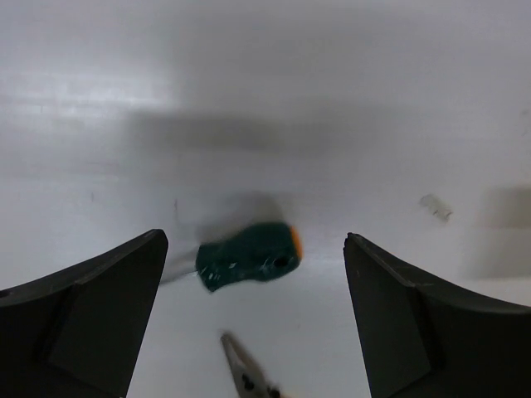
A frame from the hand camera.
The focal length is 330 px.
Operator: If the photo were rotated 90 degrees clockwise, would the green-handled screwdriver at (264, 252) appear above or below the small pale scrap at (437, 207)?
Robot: above
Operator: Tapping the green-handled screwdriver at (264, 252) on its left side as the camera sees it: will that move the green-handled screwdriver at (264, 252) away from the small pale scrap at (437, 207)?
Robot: no
